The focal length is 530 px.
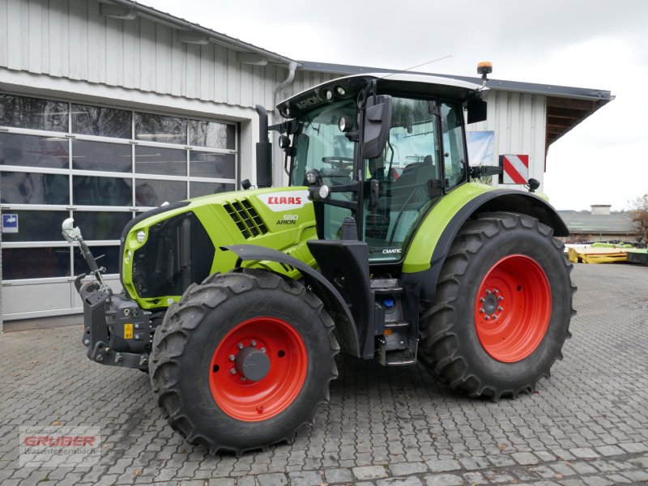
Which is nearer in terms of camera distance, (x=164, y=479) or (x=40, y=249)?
(x=164, y=479)

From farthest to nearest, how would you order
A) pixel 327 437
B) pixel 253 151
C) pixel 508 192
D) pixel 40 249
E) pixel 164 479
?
1. pixel 253 151
2. pixel 40 249
3. pixel 508 192
4. pixel 327 437
5. pixel 164 479

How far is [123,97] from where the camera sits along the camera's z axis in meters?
7.46

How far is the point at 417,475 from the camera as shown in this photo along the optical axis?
3.01 meters

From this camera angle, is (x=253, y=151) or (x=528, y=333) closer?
(x=528, y=333)

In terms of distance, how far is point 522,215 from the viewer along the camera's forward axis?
4469mm

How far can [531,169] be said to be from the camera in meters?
11.1

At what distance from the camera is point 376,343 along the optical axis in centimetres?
402

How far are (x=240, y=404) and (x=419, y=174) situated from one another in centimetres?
223

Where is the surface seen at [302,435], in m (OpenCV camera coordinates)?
(-0.14, 1.29, 3.54)

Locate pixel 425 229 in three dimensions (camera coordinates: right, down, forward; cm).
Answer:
(79, -10, 409)

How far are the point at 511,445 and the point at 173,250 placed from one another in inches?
103

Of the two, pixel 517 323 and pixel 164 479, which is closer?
pixel 164 479

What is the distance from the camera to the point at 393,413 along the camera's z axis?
397 cm

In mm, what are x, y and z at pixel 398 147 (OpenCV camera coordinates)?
(577, -741, 4117)

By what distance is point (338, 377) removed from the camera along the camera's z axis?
479cm

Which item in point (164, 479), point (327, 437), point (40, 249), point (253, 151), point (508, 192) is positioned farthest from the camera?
point (253, 151)

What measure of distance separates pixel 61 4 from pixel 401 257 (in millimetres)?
5777

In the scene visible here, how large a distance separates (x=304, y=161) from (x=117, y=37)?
4351 mm

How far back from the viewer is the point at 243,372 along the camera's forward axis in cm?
331

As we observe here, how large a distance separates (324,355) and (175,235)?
1.34 m

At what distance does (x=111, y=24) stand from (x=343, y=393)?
5947 millimetres

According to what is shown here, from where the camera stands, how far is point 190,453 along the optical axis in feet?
10.7
